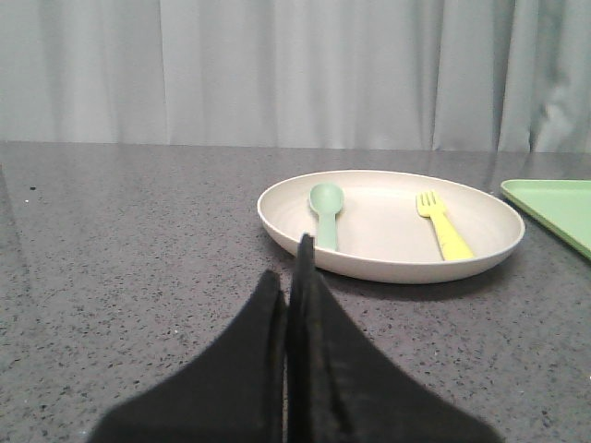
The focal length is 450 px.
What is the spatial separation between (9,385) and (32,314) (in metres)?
0.067

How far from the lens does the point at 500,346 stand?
0.269 metres

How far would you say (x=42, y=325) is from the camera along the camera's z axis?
0.280m

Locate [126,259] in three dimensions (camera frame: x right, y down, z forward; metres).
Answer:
(-0.136, 0.047, 0.364)

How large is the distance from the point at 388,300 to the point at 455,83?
50.3cm

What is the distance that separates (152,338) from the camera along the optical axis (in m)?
0.269

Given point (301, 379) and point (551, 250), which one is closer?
point (301, 379)

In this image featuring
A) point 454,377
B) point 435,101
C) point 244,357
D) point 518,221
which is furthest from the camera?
point 435,101

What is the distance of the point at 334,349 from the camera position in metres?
0.077

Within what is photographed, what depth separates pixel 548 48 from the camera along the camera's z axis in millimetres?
714

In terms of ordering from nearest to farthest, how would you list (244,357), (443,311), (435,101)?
(244,357) < (443,311) < (435,101)

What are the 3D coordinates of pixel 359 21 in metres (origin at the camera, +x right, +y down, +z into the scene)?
(0.096, -0.273, 0.692)

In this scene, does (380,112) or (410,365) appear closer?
(410,365)

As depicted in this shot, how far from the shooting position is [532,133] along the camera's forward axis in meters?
0.756

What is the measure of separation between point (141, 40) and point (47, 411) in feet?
1.993

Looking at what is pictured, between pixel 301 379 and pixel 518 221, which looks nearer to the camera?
pixel 301 379

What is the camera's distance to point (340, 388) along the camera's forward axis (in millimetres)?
66

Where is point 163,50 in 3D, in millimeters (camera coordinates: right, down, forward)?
(-205, -233, 704)

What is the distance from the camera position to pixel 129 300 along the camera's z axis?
0.307 meters

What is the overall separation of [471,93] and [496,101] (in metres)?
0.044

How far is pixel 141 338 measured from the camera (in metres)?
0.269

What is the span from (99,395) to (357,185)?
347 millimetres

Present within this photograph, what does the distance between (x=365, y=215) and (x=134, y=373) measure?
280 mm
